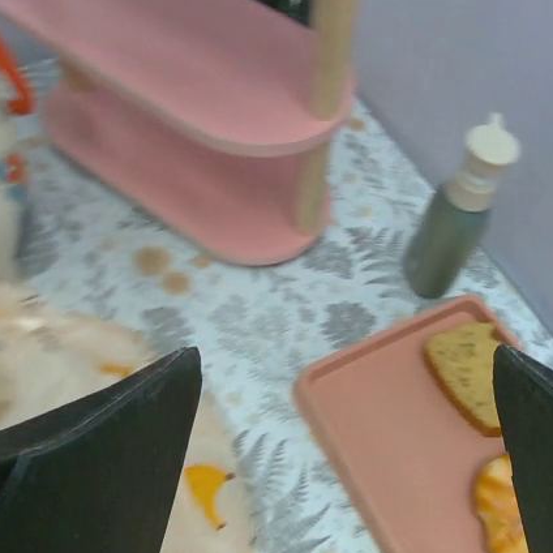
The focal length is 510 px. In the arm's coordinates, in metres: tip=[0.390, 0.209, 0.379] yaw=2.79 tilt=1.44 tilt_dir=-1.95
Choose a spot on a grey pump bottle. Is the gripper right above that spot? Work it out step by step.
Grey pump bottle: at (455, 224)
Spot straight below the gripper: (285, 532)
Gap right in the image ≈ 0.141 m
Gap up in the image ≈ 0.263 m
Image right, in the arm's axes = (cos(yaw), sin(yaw)) = (cos(2.79), sin(2.79)) = (-0.939, 0.344)
Image up, in the arm's axes = (-sin(yaw), cos(yaw)) = (-0.344, -0.939)
Move = gap right × image right + gap up × image up = 0.141 × (-0.939, 0.344) + 0.263 × (-0.344, -0.939) = (-0.223, -0.198) m
Target = tip + move = (0.390, 0.209) + (-0.223, -0.198) = (0.167, 0.011) m
Length of the move = √((-0.223)² + (-0.198)²) = 0.298 m
Lined up (within 0.02 m)? 0.298 ≥ 0.02, so no
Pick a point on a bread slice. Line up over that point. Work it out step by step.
Bread slice: at (468, 367)
Spot straight below the gripper: (285, 532)
Gap right in the image ≈ 0.171 m
Gap up in the image ≈ 0.151 m
Image right, in the arm's axes = (cos(yaw), sin(yaw)) = (cos(2.79), sin(2.79)) = (-0.939, 0.344)
Image up, in the arm's axes = (-sin(yaw), cos(yaw)) = (-0.344, -0.939)
Move = gap right × image right + gap up × image up = 0.171 × (-0.939, 0.344) + 0.151 × (-0.344, -0.939) = (-0.213, -0.083) m
Target = tip + move = (0.390, 0.209) + (-0.213, -0.083) = (0.177, 0.126) m
Length of the move = √((-0.213)² + (-0.083)²) = 0.229 m
Already lined up (within 0.02 m)? 0.229 ≥ 0.02, so no
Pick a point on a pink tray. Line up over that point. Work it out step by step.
Pink tray: at (377, 444)
Spot straight below the gripper: (285, 532)
Gap right in the image ≈ 0.081 m
Gap up in the image ≈ 0.078 m
Image right, in the arm's axes = (cos(yaw), sin(yaw)) = (cos(2.79), sin(2.79)) = (-0.939, 0.344)
Image up, in the arm's axes = (-sin(yaw), cos(yaw)) = (-0.344, -0.939)
Move = gap right × image right + gap up × image up = 0.081 × (-0.939, 0.344) + 0.078 × (-0.344, -0.939) = (-0.103, -0.045) m
Target = tip + move = (0.390, 0.209) + (-0.103, -0.045) = (0.287, 0.164) m
Length of the move = √((-0.103)² + (-0.045)²) = 0.112 m
Already lined up (within 0.02 m)? 0.112 ≥ 0.02, so no
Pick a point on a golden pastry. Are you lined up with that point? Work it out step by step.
Golden pastry: at (509, 518)
Spot straight below the gripper: (285, 532)
Gap right in the image ≈ 0.188 m
Gap up in the image ≈ 0.008 m
Image right, in the arm's axes = (cos(yaw), sin(yaw)) = (cos(2.79), sin(2.79)) = (-0.939, 0.344)
Image up, in the arm's axes = (-sin(yaw), cos(yaw)) = (-0.344, -0.939)
Move = gap right × image right + gap up × image up = 0.188 × (-0.939, 0.344) + 0.008 × (-0.344, -0.939) = (-0.179, 0.057) m
Target = tip + move = (0.390, 0.209) + (-0.179, 0.057) = (0.211, 0.266) m
Length of the move = √((-0.179)² + 0.057²) = 0.188 m
Lined up (within 0.02 m)? 0.188 ≥ 0.02, so no
